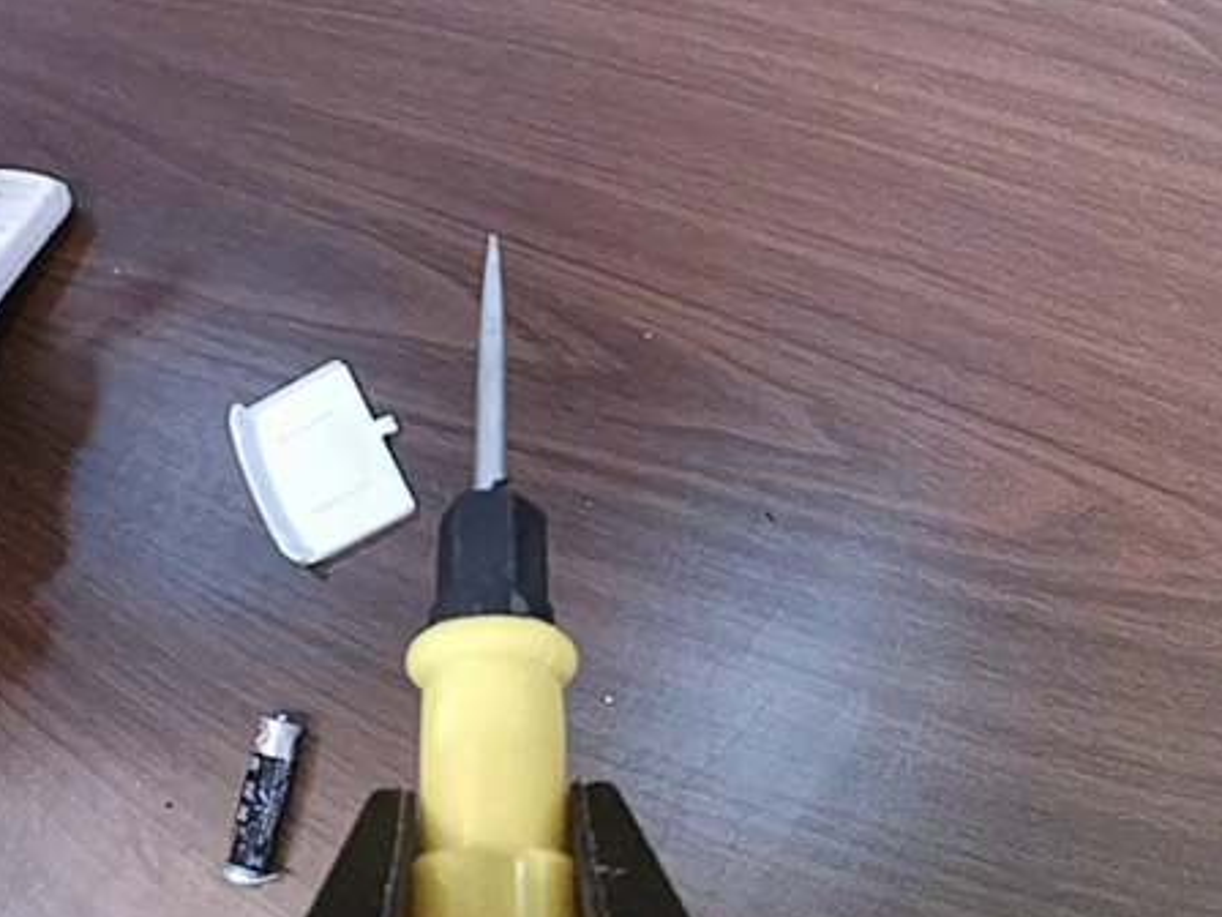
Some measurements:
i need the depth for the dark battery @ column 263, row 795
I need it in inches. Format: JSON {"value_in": 7.6}
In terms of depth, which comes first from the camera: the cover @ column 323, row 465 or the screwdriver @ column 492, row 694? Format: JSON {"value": "screwdriver"}
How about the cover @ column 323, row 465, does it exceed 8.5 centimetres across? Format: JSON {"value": false}
